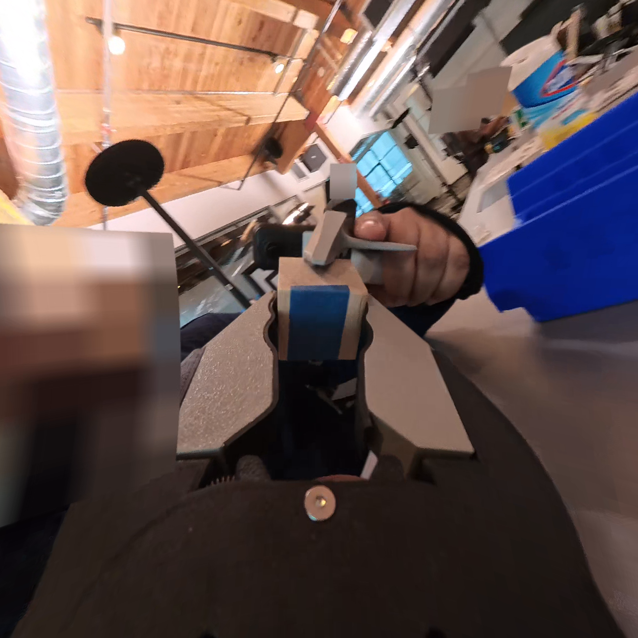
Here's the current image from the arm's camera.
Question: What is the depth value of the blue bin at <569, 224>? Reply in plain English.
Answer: Along the camera's viewing axis, the blue bin at <569, 224> is 0.19 metres out.

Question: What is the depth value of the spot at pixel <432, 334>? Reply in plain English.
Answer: Along the camera's viewing axis, the spot at pixel <432, 334> is 0.39 metres out.

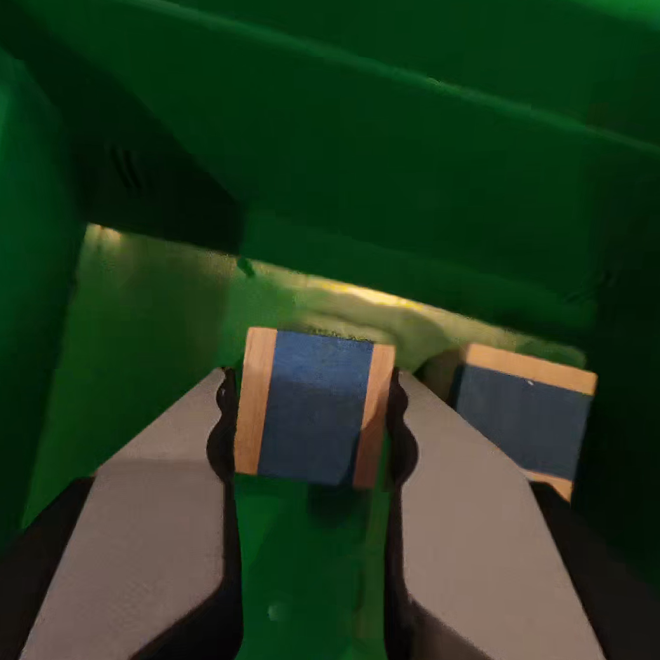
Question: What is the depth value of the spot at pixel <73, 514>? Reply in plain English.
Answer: Along the camera's viewing axis, the spot at pixel <73, 514> is 0.08 metres out.

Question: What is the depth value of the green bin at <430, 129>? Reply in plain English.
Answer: Along the camera's viewing axis, the green bin at <430, 129> is 0.13 metres out.

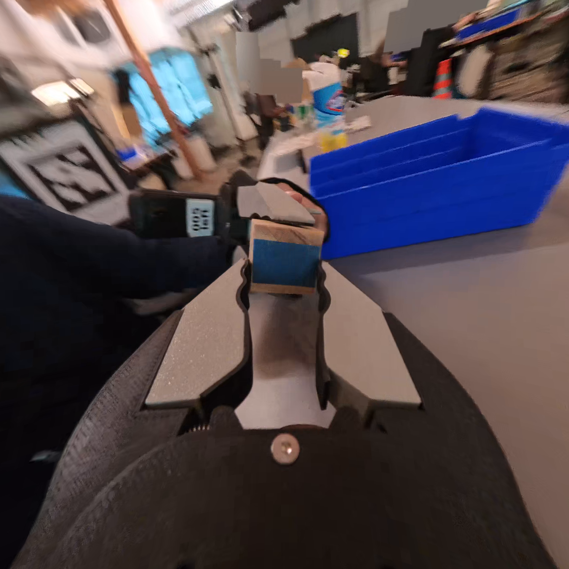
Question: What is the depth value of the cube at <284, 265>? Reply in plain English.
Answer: Along the camera's viewing axis, the cube at <284, 265> is 0.14 metres out.

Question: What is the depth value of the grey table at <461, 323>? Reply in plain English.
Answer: Along the camera's viewing axis, the grey table at <461, 323> is 0.23 metres out.

